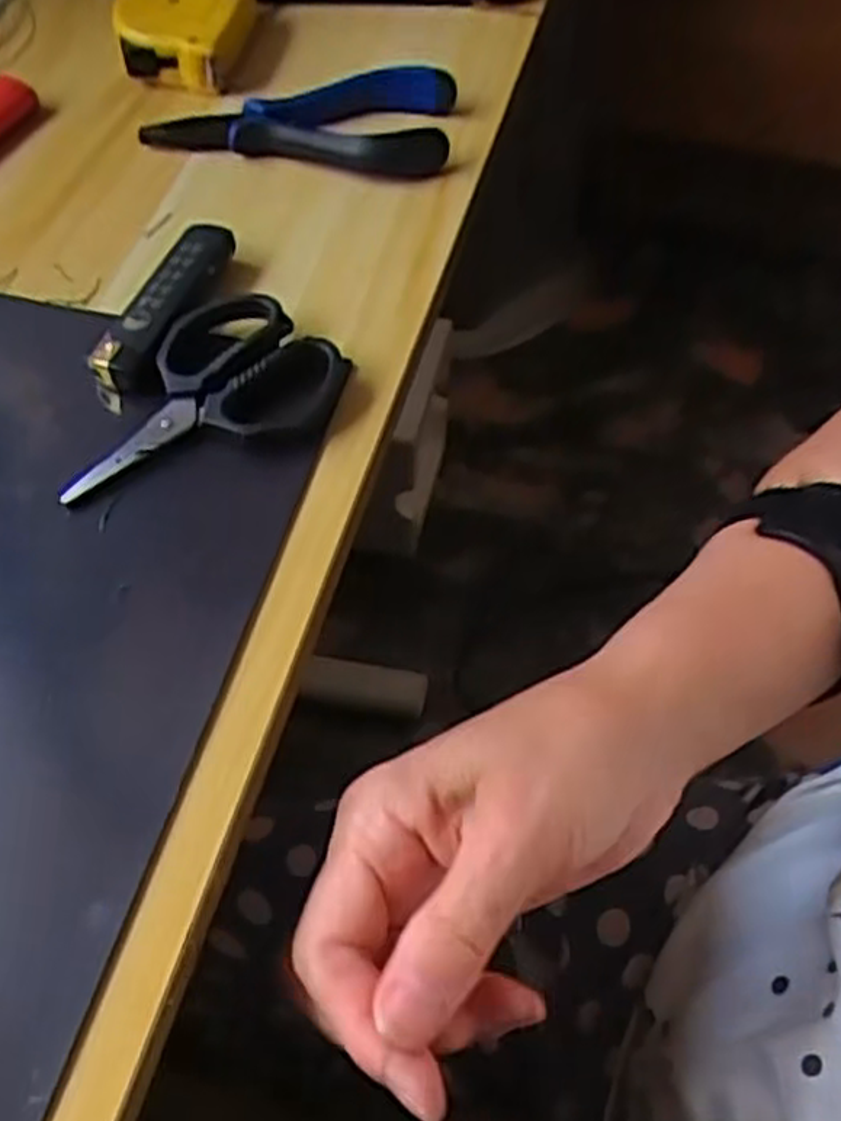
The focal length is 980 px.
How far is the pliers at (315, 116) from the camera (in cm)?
39.8
